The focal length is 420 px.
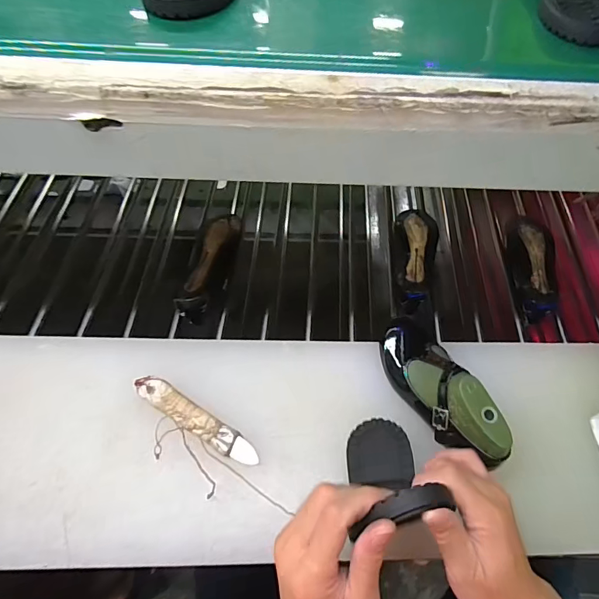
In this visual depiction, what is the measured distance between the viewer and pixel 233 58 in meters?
0.35

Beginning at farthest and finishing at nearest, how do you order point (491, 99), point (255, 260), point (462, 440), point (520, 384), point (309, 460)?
point (255, 260) → point (520, 384) → point (309, 460) → point (462, 440) → point (491, 99)

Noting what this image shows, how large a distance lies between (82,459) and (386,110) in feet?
1.55

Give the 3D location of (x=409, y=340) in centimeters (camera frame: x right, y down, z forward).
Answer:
(14.0, 5.1, 50.8)

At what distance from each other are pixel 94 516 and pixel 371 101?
1.564ft

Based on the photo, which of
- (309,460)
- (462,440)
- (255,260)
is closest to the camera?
(462,440)

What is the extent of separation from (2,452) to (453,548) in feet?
1.56

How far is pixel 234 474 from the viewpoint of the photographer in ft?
1.57

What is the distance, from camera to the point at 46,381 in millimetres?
562

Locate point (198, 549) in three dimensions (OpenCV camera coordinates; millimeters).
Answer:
(-94, 247, 449)

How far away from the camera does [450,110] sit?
296 millimetres

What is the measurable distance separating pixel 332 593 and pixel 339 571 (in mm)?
14

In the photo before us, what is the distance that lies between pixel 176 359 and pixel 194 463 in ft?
0.42

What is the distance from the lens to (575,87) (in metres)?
0.30

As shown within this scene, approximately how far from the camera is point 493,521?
1.033 feet

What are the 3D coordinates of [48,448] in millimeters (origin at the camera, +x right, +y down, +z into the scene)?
(-265, 160, 509)

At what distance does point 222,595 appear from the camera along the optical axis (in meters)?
0.58

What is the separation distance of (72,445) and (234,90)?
41.8cm

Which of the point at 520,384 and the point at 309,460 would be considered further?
the point at 520,384

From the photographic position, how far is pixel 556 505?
0.49 meters

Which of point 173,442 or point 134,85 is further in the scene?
point 173,442

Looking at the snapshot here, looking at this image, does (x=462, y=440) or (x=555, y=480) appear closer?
(x=462, y=440)

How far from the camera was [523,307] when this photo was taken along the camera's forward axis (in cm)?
61.5
